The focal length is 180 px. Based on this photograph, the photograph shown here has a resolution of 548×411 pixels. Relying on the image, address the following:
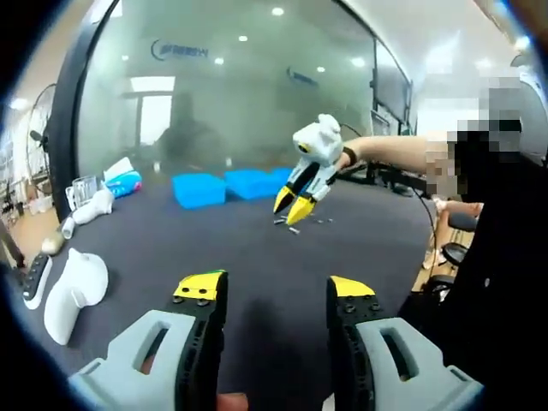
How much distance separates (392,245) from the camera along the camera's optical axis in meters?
0.274

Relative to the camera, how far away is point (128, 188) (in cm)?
42.3

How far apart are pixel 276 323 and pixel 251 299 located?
0.132 ft

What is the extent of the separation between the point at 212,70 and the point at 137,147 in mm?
416

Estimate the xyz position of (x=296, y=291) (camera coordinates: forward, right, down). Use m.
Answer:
(0.182, 0.019, 0.099)

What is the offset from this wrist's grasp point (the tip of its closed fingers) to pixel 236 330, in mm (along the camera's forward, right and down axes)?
(3, -35, 63)

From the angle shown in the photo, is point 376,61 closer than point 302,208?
No

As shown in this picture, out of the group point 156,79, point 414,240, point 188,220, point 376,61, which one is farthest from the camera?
point 376,61

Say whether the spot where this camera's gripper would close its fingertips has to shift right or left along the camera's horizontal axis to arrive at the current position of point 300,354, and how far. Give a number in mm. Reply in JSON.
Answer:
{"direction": "right", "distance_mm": 19}

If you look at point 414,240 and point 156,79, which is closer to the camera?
point 414,240

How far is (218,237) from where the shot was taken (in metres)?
0.297

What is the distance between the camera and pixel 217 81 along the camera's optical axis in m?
0.582

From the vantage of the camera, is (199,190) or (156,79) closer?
(199,190)

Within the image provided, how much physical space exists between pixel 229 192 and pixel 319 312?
0.508 metres

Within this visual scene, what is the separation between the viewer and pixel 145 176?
1.725ft

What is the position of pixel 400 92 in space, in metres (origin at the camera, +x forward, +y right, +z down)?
(0.775, 0.735, -0.663)

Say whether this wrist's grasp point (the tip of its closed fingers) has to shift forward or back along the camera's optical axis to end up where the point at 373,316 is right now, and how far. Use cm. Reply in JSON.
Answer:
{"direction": "back", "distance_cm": 6.3}

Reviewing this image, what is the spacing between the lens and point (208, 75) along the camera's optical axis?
551 mm

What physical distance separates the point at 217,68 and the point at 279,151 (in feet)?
1.600

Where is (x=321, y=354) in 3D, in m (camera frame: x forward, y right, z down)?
(0.104, 0.033, 0.122)

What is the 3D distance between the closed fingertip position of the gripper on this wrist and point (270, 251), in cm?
14.2

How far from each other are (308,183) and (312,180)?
0.016 m

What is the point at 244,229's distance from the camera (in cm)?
33.7

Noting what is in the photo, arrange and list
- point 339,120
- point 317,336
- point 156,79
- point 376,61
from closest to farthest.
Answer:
1. point 317,336
2. point 156,79
3. point 376,61
4. point 339,120

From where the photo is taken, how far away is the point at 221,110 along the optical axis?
24.83 inches

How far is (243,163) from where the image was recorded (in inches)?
29.70

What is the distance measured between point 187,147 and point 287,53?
689mm
